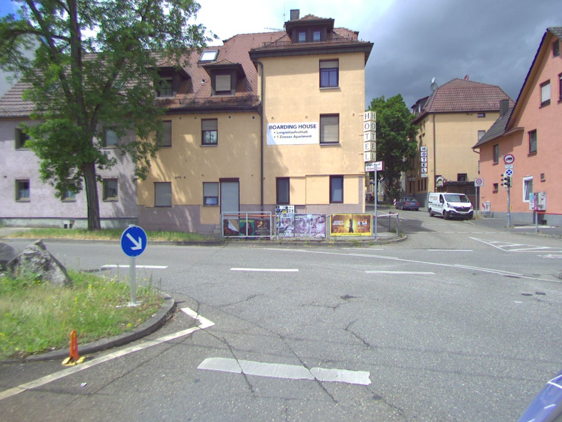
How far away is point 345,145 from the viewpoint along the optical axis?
16779mm

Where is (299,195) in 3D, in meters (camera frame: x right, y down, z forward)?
(0.89, -0.73, 17.09)

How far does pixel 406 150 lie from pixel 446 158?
456cm

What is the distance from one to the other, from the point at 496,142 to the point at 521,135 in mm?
3669

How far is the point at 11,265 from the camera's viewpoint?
5.48 metres

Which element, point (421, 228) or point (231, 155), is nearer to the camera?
point (231, 155)

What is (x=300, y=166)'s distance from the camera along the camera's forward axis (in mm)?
17003

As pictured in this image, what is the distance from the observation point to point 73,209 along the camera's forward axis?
18.2 meters

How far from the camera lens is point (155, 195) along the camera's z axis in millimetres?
17914

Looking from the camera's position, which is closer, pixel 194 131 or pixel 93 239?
pixel 93 239

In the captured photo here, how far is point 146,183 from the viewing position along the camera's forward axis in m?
17.8

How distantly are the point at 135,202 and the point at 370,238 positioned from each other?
456 inches

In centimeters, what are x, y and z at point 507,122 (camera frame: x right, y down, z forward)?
(1685, -638, 2675)

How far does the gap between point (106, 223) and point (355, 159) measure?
506 inches

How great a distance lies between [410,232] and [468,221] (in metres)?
8.17

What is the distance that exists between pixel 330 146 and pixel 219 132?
5.44 meters

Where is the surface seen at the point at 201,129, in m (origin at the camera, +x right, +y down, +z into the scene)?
(-3.97, -3.90, 17.54)

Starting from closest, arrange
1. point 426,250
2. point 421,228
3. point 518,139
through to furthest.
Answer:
point 426,250 → point 421,228 → point 518,139

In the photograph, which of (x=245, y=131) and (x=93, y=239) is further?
(x=245, y=131)

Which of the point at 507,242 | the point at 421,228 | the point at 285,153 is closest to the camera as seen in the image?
the point at 507,242

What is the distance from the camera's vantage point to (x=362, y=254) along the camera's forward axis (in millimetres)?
10453

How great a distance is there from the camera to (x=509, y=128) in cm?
2463

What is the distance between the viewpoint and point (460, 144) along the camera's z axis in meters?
40.5
